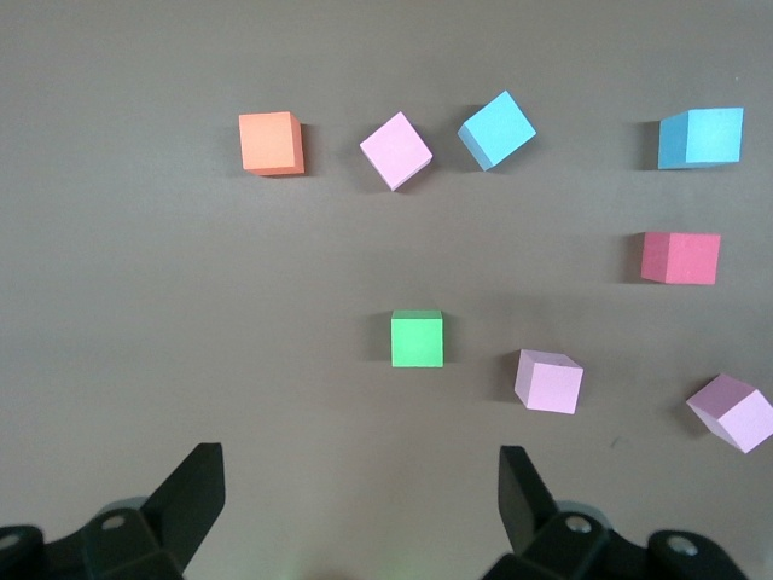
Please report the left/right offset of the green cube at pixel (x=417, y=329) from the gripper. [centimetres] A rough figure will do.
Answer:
right by 4 centimetres
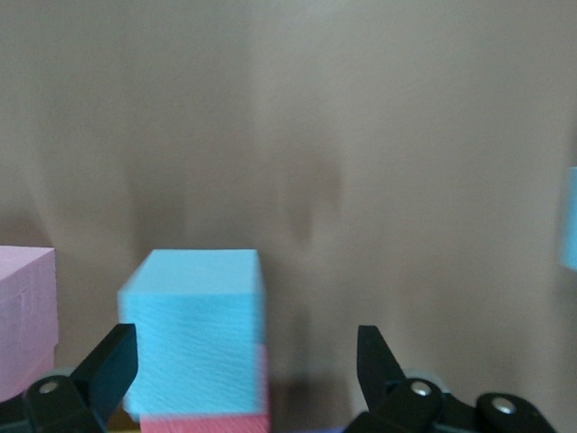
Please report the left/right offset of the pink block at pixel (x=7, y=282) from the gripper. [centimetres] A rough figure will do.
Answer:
left by 11 centimetres
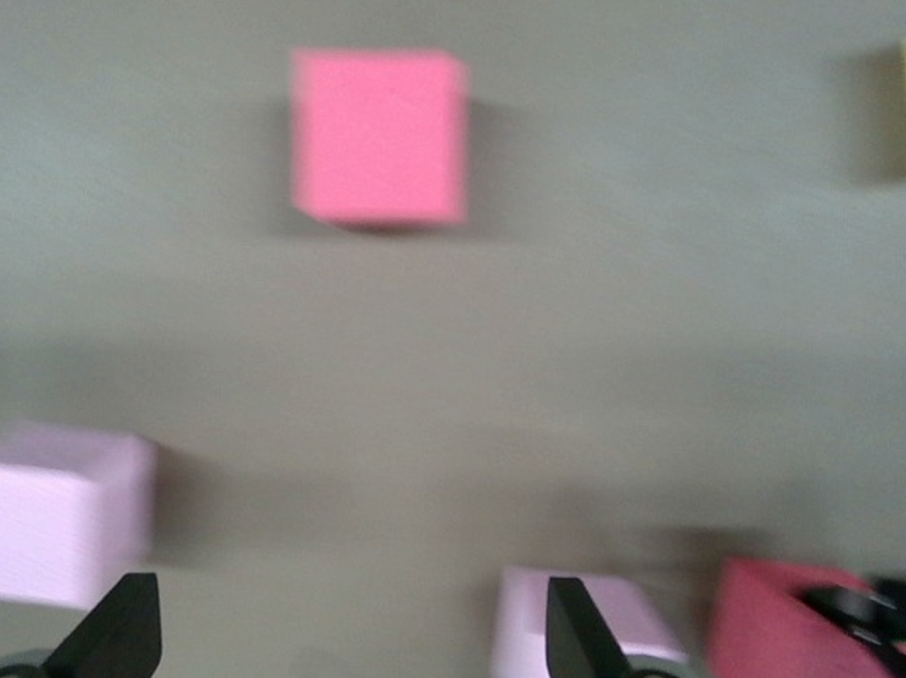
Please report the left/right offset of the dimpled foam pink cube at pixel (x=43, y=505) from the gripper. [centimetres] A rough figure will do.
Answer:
left by 14 centimetres
